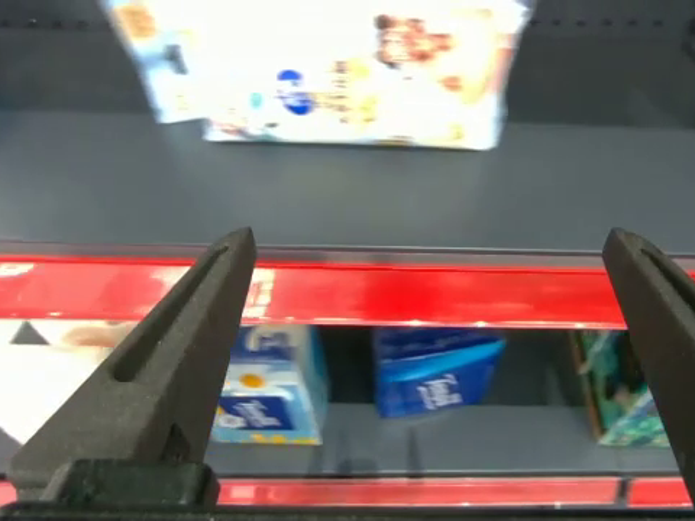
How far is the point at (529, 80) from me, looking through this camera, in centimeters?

roughly 40.5 cm

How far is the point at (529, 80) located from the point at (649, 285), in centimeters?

roughly 35.7 cm

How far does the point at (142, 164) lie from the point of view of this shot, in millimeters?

roughly 352 mm

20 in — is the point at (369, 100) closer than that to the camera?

yes

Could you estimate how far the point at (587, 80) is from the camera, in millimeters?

roughly 405 mm

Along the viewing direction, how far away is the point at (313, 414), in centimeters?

roughly 56.6 cm

